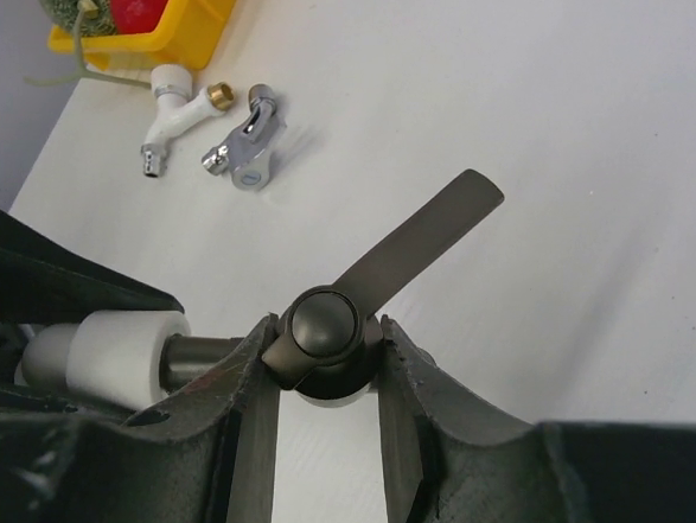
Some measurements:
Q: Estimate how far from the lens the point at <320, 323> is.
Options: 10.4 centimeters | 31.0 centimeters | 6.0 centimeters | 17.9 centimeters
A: 10.4 centimeters
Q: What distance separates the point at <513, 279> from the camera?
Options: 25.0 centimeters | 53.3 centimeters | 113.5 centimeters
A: 25.0 centimeters
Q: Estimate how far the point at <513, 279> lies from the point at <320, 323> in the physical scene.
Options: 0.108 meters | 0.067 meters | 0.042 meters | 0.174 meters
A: 0.174 meters
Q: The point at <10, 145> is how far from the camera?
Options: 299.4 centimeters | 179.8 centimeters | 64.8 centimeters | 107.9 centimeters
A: 64.8 centimeters
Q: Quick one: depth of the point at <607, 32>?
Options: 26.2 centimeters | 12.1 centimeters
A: 26.2 centimeters
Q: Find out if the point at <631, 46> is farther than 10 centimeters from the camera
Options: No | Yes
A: Yes
